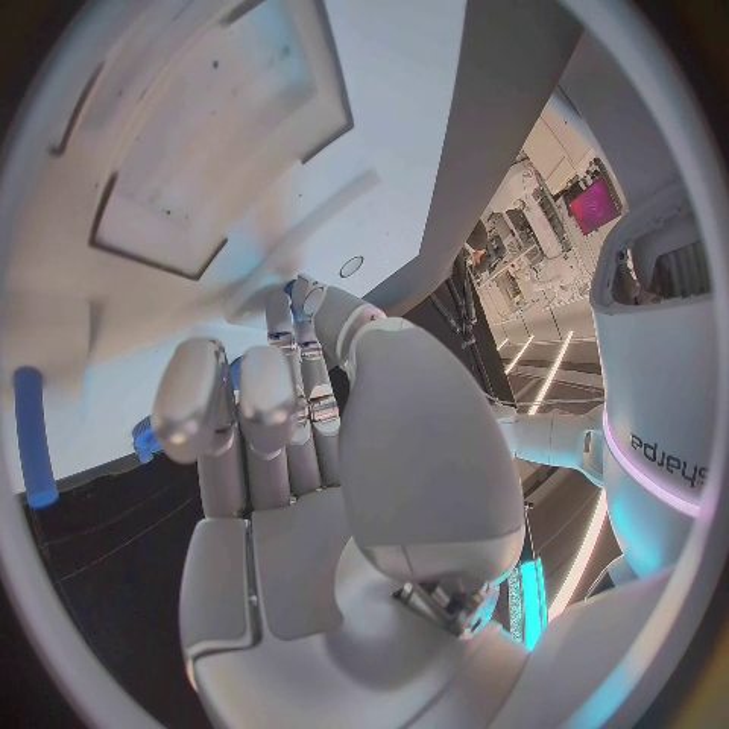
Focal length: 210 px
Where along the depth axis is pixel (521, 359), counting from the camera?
3549mm.
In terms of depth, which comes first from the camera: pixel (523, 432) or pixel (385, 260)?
Pixel (385, 260).
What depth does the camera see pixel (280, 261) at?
103mm.
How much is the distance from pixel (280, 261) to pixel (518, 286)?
4164mm.
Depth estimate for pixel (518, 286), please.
2890mm.
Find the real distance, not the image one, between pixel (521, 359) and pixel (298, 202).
4942mm.
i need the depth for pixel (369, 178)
91mm.
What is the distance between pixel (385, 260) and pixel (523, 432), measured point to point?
438mm.
